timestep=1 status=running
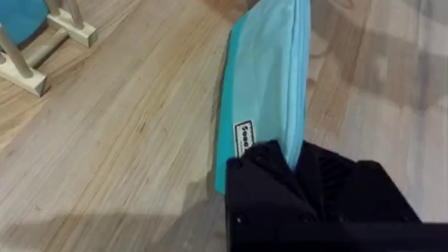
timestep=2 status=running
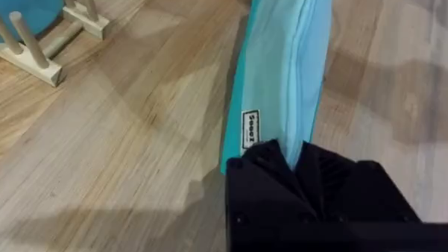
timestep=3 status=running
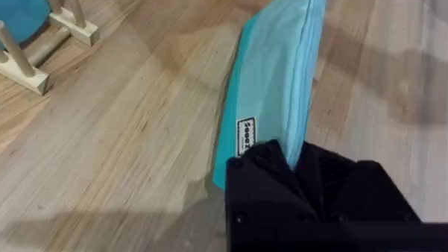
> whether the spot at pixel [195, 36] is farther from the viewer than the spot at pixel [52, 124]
yes
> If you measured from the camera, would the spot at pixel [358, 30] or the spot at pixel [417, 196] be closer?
the spot at pixel [417, 196]
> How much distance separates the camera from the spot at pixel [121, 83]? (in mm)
263 mm
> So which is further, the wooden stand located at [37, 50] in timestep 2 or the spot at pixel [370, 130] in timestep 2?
the spot at pixel [370, 130] in timestep 2
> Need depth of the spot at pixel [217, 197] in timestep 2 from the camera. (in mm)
244 mm
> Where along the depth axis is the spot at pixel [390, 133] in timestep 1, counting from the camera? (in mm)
334 mm
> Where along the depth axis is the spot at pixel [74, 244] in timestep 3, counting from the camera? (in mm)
203 mm
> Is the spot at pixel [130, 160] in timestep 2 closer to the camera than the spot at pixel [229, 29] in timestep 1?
yes
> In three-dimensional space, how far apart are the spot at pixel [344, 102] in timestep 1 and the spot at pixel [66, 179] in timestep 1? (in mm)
307 mm
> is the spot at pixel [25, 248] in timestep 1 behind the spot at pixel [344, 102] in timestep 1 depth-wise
no
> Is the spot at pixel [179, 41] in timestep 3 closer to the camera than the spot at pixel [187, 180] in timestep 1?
no
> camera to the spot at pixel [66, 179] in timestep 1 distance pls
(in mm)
218 mm
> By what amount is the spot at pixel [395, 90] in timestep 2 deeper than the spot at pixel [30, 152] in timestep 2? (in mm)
139 mm
